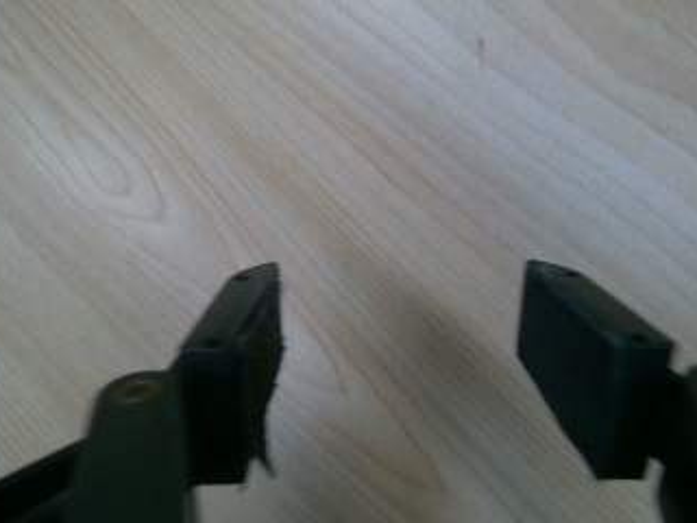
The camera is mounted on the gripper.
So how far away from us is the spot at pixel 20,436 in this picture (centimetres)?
Its depth is about 14.8 centimetres.

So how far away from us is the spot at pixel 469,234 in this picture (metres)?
0.135 metres or so.

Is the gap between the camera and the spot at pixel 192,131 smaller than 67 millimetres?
no

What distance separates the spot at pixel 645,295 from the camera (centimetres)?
It's 12.8 centimetres away.

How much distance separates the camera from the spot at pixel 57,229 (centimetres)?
About 15.0 centimetres.

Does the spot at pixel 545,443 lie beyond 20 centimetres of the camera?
no

